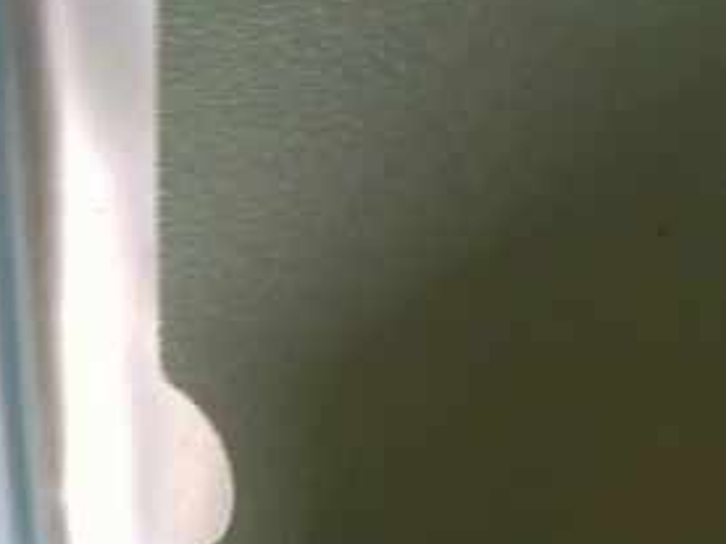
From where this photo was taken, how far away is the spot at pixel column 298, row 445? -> 3.5 inches
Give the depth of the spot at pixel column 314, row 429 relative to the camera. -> 3.5 inches
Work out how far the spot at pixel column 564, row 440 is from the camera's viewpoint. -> 3.3 inches
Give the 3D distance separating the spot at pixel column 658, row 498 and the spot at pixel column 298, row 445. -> 1.2 inches
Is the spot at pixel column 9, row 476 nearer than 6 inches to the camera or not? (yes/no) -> Yes
